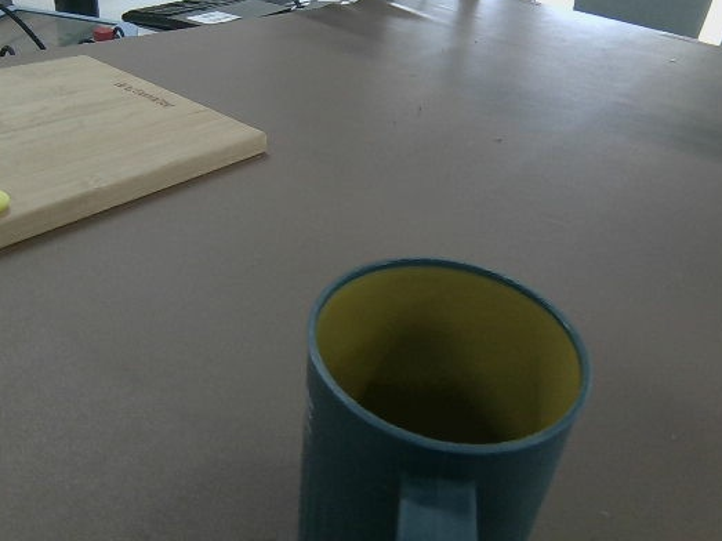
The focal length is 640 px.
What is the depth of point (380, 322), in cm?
22.0
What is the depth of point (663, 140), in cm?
66.4
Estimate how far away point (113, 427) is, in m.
0.260
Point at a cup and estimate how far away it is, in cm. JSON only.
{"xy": [449, 376], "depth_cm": 23.3}
